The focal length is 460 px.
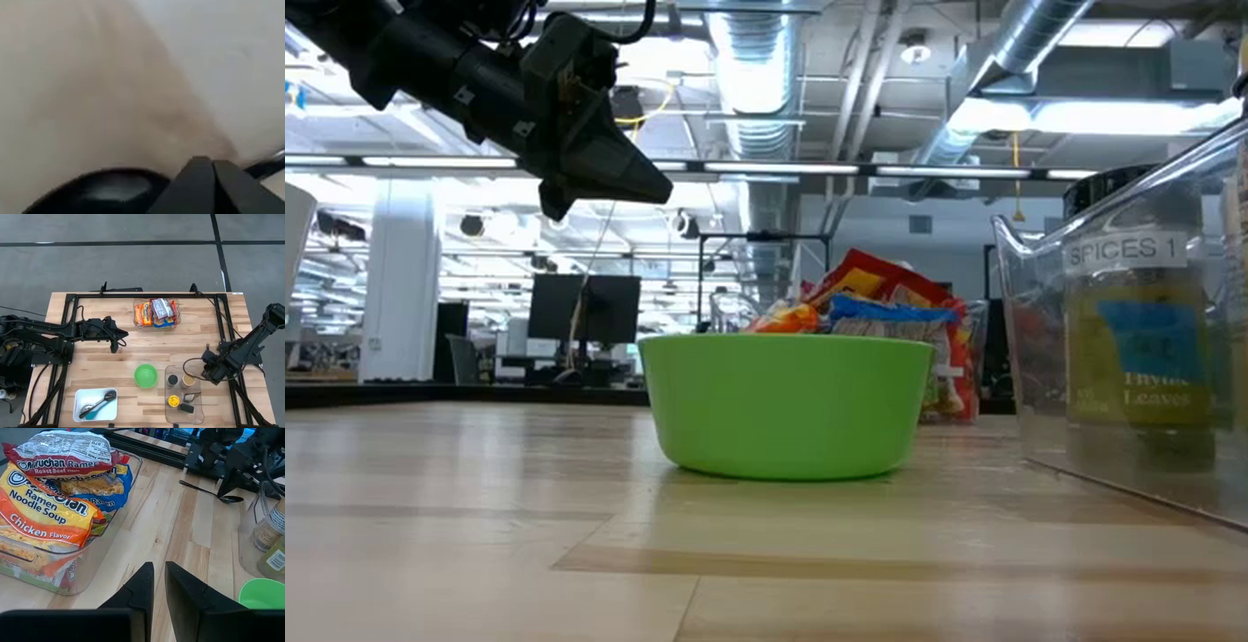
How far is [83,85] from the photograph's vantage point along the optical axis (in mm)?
114

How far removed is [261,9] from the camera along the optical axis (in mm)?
115

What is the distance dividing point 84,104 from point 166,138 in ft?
0.071

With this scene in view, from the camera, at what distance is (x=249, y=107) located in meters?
0.117

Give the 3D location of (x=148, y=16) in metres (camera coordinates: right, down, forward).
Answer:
(0.002, -0.022, 0.114)

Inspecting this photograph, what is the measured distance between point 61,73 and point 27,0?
19 mm

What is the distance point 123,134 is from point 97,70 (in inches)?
0.67

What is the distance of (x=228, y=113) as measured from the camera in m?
0.117

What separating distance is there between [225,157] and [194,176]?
26 millimetres

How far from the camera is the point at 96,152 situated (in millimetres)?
116

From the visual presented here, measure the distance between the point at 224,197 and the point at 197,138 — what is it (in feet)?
0.110

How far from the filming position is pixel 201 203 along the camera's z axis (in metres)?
0.079

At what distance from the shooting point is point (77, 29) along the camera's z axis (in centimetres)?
11.3

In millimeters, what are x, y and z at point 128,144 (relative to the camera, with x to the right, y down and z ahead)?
(-3, 9, 116)

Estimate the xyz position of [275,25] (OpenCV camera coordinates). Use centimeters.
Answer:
(3.4, -2.1, 11.6)

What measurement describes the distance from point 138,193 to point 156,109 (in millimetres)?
21

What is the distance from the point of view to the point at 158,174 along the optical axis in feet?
0.382

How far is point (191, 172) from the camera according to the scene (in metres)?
0.095
